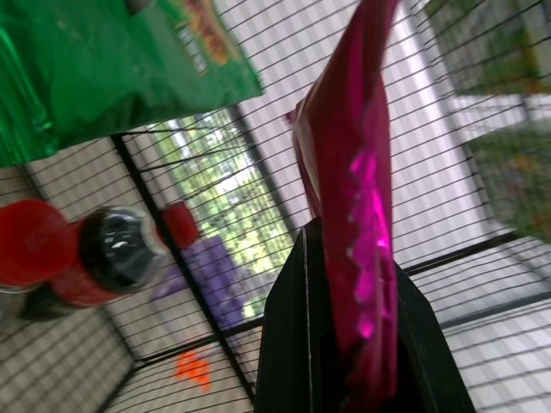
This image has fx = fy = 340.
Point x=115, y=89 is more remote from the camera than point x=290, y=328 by four centimetres.
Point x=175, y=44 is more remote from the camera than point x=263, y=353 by ten centimetres.
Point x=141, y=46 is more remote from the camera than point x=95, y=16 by two centimetres.
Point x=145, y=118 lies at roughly twelve centimetres from the camera.
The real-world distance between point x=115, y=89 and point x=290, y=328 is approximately nine centimetres.
